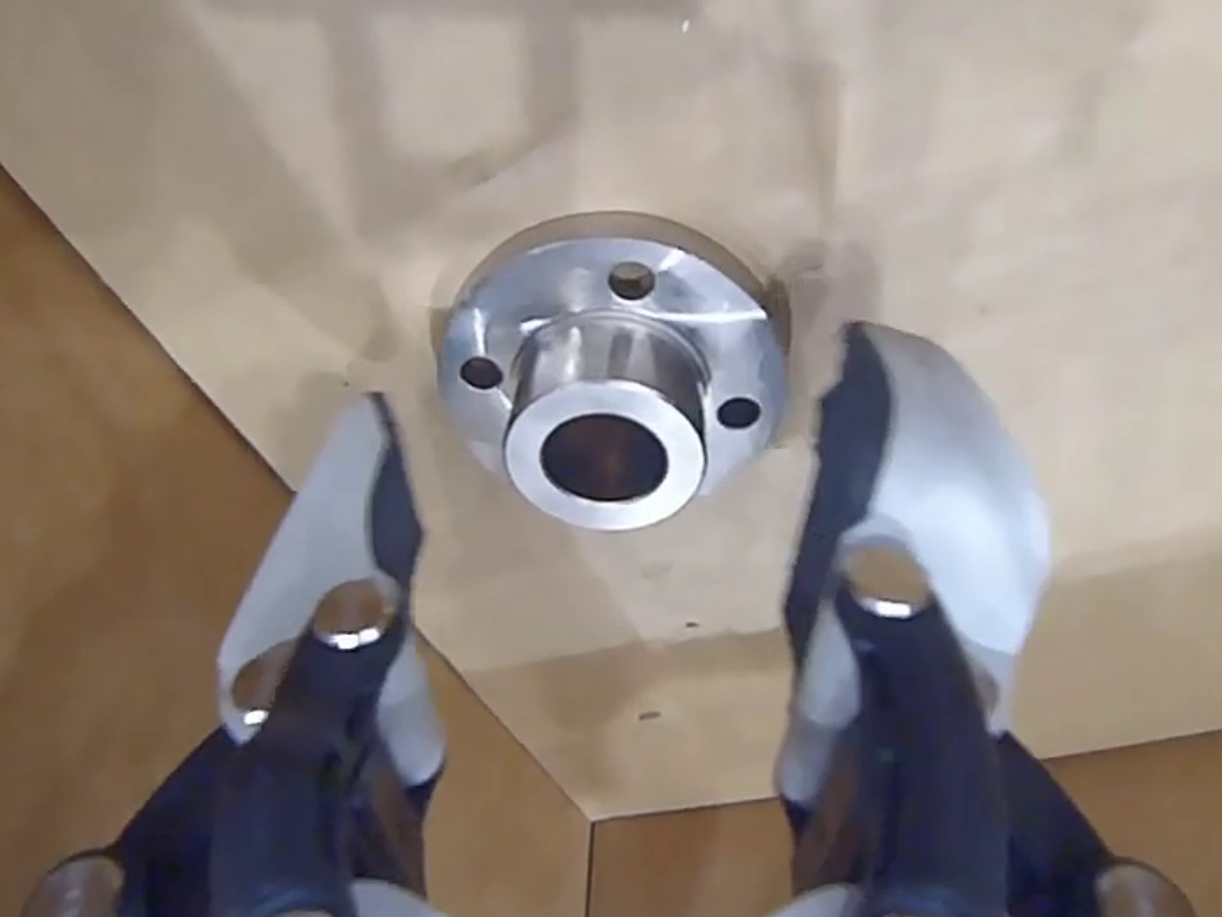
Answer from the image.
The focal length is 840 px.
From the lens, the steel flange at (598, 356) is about 120 mm away.
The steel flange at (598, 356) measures 52 mm across.
